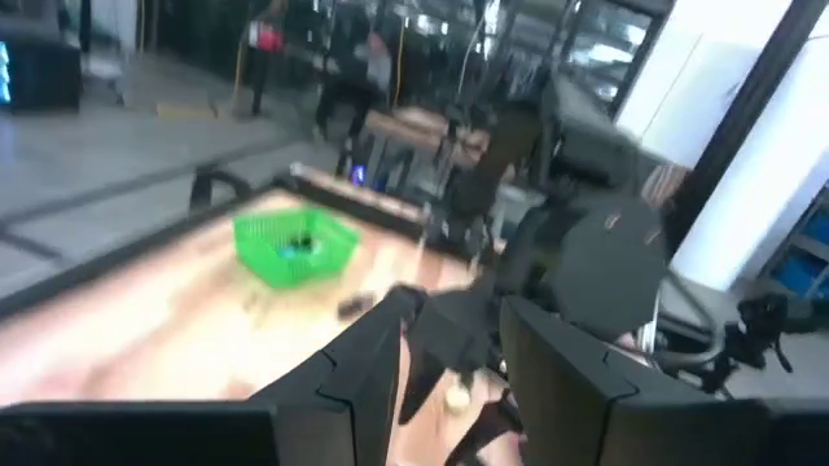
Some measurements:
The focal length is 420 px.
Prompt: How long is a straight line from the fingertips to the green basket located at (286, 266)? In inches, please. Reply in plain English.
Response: Distance is 17.6 in.

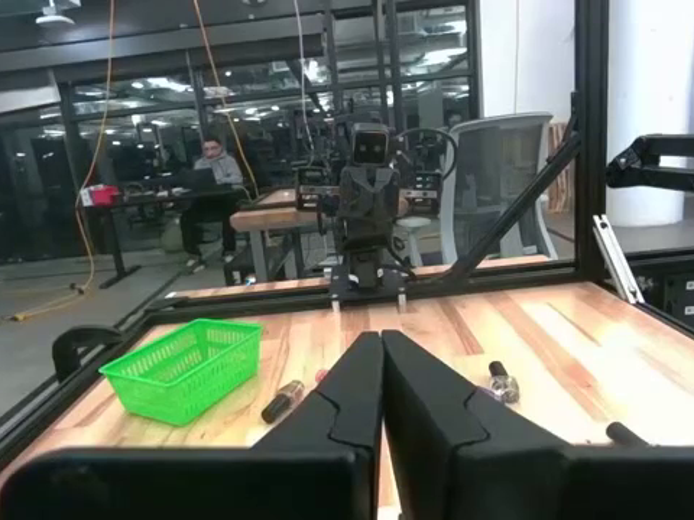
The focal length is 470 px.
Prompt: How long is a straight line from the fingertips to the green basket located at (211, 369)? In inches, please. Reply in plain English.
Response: Distance is 16.7 in.

